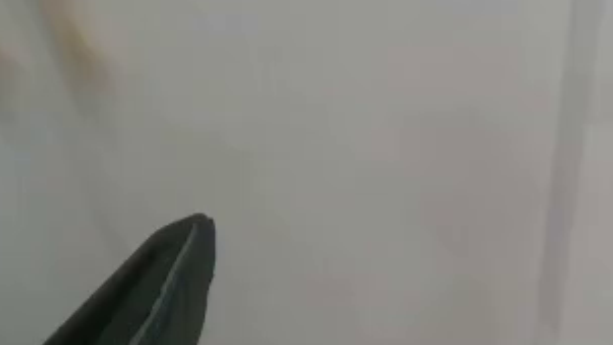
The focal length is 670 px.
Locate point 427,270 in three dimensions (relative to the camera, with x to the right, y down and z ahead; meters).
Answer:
(0.117, 0.095, 0.628)

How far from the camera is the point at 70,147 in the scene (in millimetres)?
611

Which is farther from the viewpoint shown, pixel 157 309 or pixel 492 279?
pixel 492 279

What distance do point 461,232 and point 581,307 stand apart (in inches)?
6.03

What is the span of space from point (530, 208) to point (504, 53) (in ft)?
0.489

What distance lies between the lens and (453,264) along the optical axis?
24.32 inches

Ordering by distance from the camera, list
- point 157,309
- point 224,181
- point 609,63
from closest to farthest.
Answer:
point 157,309 → point 609,63 → point 224,181

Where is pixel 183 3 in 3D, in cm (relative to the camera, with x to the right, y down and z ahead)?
(-8.3, -11.9, 50.7)

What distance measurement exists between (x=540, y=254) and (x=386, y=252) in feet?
0.475

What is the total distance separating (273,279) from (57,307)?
246 millimetres

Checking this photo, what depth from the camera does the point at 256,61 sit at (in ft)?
1.726

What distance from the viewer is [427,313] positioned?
0.663 m

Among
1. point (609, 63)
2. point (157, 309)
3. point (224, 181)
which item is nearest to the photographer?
point (157, 309)

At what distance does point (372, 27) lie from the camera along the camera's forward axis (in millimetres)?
489

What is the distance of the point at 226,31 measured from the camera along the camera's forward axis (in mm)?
515

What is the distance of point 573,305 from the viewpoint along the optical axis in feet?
2.018

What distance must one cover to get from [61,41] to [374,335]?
408 mm

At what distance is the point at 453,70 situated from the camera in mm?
496

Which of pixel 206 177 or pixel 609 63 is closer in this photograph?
pixel 609 63

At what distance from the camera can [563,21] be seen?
0.454 m

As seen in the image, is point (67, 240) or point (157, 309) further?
point (67, 240)

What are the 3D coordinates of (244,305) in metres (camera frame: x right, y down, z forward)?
(-0.063, 0.140, 0.708)

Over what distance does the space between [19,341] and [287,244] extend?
1.223ft
